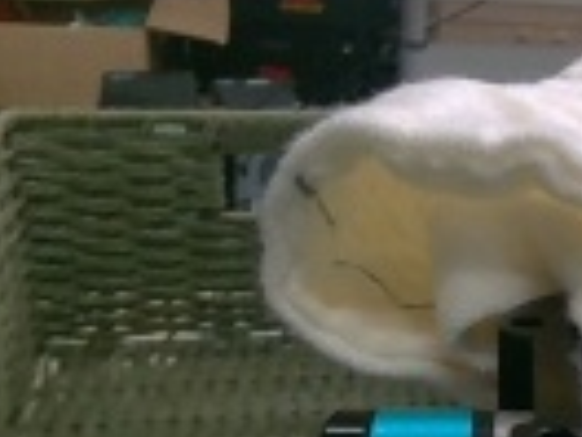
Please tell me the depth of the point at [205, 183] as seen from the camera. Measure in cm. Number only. 44.7
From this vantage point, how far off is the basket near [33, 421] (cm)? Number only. 42.6
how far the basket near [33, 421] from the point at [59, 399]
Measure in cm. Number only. 1.6
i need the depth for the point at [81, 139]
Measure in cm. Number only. 43.5
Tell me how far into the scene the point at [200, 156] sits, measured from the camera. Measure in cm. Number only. 44.4
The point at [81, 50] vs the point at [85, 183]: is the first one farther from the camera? Yes.
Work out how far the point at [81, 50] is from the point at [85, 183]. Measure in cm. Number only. 215.3
